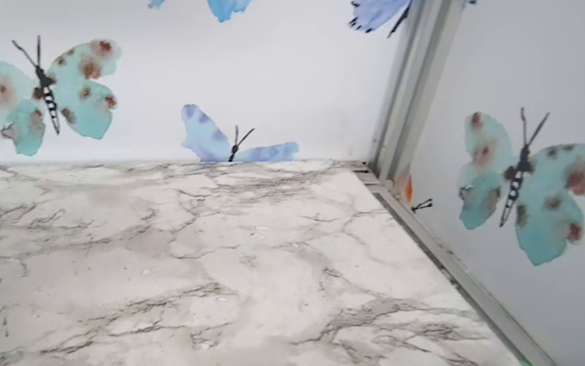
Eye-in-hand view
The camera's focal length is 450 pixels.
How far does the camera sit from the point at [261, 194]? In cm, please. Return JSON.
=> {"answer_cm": 42.8}
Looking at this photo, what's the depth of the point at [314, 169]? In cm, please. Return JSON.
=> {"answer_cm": 48.9}
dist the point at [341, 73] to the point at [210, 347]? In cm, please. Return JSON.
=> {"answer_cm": 33.6}
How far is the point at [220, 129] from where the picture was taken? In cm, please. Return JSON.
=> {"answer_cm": 48.8}
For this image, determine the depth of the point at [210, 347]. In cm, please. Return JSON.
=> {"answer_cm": 25.4}
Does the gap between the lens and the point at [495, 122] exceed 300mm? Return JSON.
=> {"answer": true}
